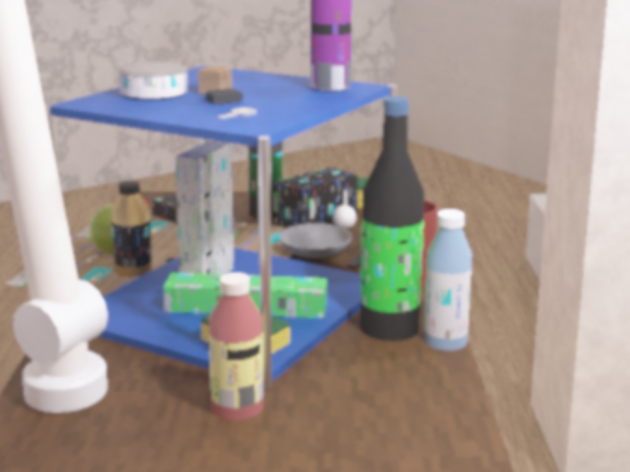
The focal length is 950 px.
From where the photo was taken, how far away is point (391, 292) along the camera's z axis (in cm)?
118.3

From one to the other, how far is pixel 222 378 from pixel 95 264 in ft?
1.61

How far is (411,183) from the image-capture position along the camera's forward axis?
45.23 inches

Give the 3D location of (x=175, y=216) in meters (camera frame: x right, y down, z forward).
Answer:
(-0.235, -0.033, 1.601)

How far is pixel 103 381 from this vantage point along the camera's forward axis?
106.0 cm

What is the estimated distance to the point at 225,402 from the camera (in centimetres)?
102.2

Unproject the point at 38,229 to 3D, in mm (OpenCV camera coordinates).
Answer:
(-289, -7, 989)

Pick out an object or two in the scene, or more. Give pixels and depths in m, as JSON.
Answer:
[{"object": "can", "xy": [329, 38], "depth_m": 1.185}, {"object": "bottle", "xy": [393, 235], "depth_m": 1.157}, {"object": "box", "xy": [315, 197], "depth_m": 1.560}]

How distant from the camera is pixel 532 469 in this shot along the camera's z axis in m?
2.48

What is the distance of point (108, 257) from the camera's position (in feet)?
4.79

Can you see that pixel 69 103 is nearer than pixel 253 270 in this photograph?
Yes

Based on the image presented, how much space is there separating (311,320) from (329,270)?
17.1cm

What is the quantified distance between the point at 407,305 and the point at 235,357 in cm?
27.9

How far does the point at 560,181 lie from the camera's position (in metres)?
2.42

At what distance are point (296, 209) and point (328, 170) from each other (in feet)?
0.41

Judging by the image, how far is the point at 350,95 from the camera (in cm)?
119.7
